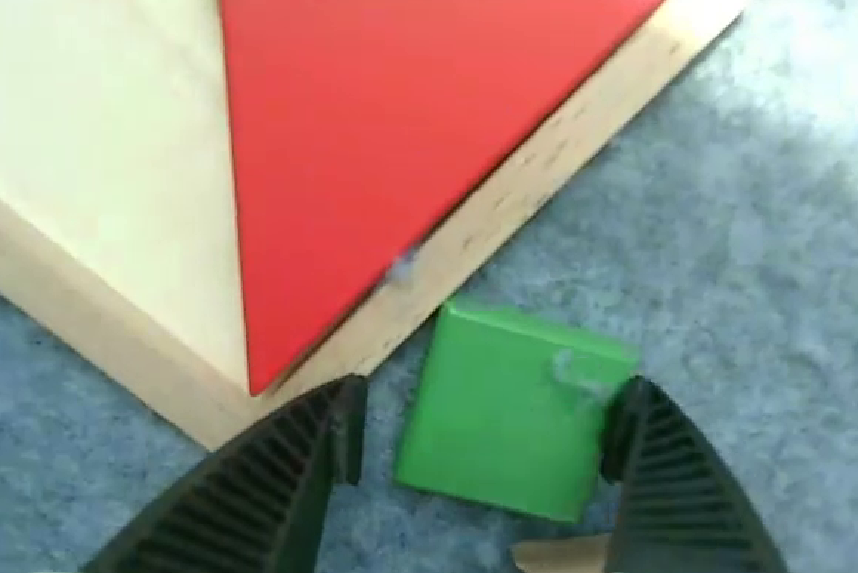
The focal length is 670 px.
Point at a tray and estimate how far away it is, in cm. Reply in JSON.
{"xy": [46, 131], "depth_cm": 10.9}
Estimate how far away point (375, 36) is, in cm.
9.6
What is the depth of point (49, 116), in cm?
10.8
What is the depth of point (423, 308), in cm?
11.0
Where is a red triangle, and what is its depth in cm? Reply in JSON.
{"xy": [357, 131], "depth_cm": 10.0}
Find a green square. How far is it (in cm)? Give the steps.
Pixel: (511, 404)
Edges: (498, 507), (544, 320)
Size in pixels = sqrt((544 - 498)**2 + (507 - 320)**2) = 193 px
Real size ~ 3.5 cm
Depth = focal length * real size / size in pixels = 670 * 3.5 / 193 = 12.2 cm
